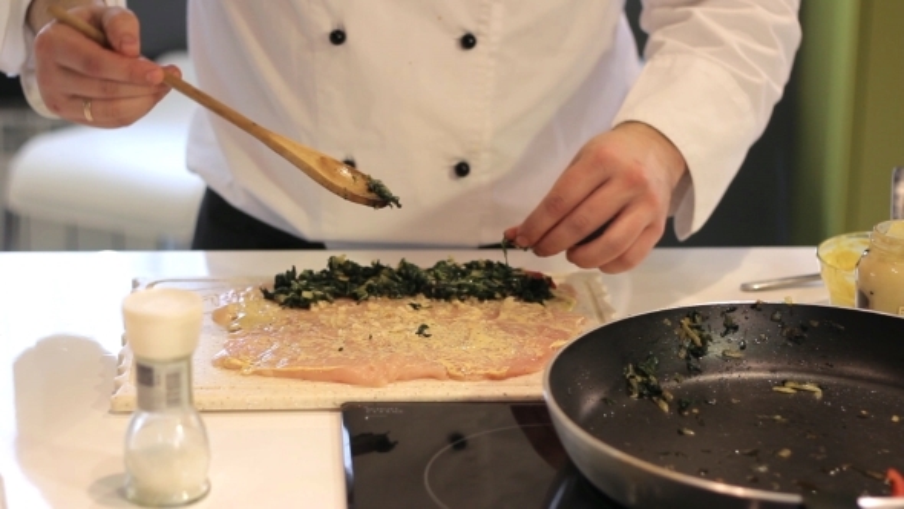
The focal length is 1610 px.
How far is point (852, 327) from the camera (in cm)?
111.6
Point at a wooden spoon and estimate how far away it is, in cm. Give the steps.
Position in the image: (278, 143)
Endpoints: (48, 8), (397, 204)
Size in the image = √((397 − 48)² + (204 − 8)²) = 400 px
Actual size ≈ 30.7 cm
Distance from the camera = focal length × actual size / size in the image = 1610 × 30.7 / 400 = 123.6 cm
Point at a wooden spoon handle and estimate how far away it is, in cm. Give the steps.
Position in the image: (167, 75)
Endpoints: (49, 6), (262, 134)
Size in the image = √((262 − 49)² + (134 − 6)²) = 249 px
Actual size ≈ 18.5 cm
Distance from the camera = focal length × actual size / size in the image = 1610 × 18.5 / 249 = 119.6 cm
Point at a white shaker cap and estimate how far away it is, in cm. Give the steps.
Position in the image: (163, 322)
Endpoints: (126, 325), (201, 318)
Size in the image = √((201 − 126)² + (325 − 318)²) = 75 px
Actual size ≈ 4.3 cm
Distance from the camera = focal length × actual size / size in the image = 1610 × 4.3 / 75 = 92.3 cm
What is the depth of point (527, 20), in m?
1.390
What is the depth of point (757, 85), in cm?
136.9
